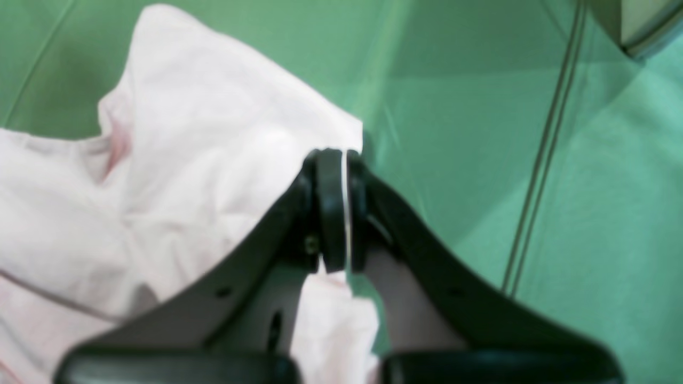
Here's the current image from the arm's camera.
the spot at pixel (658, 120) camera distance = 21.1 cm.
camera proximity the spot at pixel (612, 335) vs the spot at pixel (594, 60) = The spot at pixel (612, 335).
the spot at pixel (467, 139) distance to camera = 20.9 cm.
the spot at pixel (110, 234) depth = 19.4 cm.
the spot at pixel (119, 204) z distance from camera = 20.0 cm.
